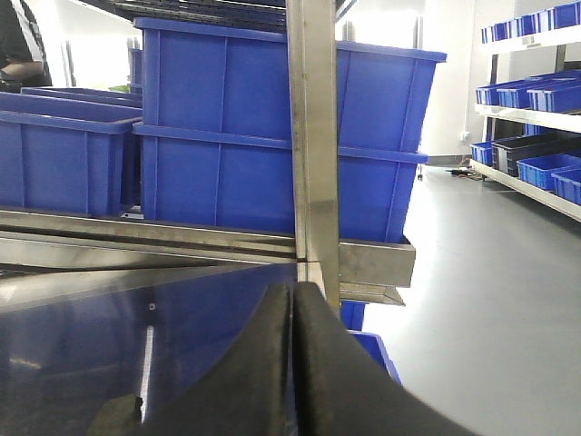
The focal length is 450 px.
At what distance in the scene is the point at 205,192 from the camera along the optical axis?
726 mm

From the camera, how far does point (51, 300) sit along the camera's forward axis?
59.4cm

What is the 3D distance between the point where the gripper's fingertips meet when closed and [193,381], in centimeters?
32.9

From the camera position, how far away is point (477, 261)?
2753 millimetres

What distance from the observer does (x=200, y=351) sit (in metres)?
0.45

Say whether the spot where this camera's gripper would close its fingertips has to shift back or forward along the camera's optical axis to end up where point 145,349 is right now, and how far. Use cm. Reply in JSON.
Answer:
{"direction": "forward", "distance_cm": 34.0}

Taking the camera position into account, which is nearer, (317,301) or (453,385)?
(317,301)

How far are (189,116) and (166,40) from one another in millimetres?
113

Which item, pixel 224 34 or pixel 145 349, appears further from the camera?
pixel 224 34

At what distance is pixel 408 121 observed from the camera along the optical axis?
73.8cm

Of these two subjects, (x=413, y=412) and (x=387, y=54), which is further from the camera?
(x=387, y=54)

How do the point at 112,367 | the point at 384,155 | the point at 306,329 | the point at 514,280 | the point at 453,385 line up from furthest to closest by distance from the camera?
the point at 514,280 → the point at 453,385 → the point at 384,155 → the point at 112,367 → the point at 306,329

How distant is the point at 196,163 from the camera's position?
28.12 inches

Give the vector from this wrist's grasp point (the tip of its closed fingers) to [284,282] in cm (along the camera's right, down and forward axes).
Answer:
(-1.1, 7.5, 49.5)

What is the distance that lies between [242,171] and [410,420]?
664 mm

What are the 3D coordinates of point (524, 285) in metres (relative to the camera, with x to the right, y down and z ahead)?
(1.247, 0.431, 2.440)

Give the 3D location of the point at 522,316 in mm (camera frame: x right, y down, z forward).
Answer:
(1093, 528, 2158)

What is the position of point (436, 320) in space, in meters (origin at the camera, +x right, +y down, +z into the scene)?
(0.678, 0.542, 2.133)

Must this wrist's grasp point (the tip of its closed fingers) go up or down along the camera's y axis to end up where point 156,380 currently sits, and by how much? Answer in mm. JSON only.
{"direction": "down", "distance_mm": 130}

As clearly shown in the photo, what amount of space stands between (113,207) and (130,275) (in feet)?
0.43

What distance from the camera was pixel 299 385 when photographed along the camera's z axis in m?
0.10

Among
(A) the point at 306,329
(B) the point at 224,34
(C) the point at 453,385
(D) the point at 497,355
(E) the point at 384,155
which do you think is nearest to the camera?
(A) the point at 306,329

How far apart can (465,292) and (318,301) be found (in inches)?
97.79

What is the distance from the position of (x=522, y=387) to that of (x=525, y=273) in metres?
1.05

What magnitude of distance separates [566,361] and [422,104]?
1.63m

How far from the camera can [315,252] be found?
688mm

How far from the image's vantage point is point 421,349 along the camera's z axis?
1.92 metres
